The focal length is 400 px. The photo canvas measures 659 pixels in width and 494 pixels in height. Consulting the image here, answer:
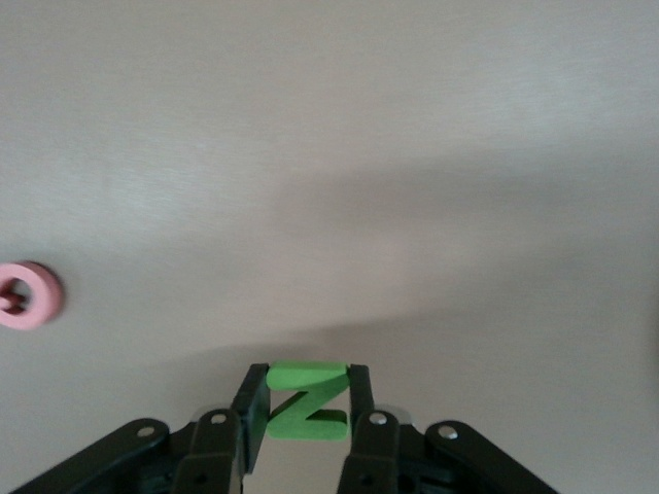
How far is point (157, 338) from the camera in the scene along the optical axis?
0.656 feet

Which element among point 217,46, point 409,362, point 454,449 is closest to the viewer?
point 454,449

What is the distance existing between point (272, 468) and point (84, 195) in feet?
0.554

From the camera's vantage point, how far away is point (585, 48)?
182mm

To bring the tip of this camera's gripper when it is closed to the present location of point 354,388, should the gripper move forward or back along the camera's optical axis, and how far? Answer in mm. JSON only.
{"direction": "back", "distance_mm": 24}

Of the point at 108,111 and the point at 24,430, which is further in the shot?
the point at 24,430

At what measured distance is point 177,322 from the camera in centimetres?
19.9

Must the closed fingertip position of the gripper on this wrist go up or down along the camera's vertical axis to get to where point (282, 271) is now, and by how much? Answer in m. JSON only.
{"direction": "up", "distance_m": 0.053}

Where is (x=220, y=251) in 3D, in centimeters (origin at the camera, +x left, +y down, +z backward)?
(5.4, 0.0, -19.4)

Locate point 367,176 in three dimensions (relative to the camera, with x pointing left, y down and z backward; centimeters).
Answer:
(-1.6, -3.5, -18.9)

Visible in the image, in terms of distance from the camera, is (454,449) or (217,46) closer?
(454,449)

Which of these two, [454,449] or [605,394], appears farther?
[605,394]

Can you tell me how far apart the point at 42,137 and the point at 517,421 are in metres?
0.275

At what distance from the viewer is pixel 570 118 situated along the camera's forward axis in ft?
0.612

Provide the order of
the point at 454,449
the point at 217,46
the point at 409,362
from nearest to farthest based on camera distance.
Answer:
the point at 454,449
the point at 217,46
the point at 409,362

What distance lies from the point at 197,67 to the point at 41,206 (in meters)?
0.100

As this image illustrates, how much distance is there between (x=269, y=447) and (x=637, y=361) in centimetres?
19.8

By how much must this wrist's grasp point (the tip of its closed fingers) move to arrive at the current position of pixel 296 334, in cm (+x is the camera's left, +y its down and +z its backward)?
(0.8, -2.0, -3.6)

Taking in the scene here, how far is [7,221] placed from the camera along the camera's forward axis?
19.0 centimetres

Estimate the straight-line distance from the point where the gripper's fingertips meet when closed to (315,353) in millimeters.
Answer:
40

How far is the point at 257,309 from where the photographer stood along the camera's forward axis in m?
0.198

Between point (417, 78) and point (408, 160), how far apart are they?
0.037m

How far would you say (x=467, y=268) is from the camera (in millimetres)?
197

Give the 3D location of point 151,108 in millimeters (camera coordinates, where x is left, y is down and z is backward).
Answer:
(84, -66, -183)

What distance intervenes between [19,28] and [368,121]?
0.529 feet

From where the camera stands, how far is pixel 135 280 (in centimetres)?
19.5

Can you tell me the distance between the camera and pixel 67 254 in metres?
0.193
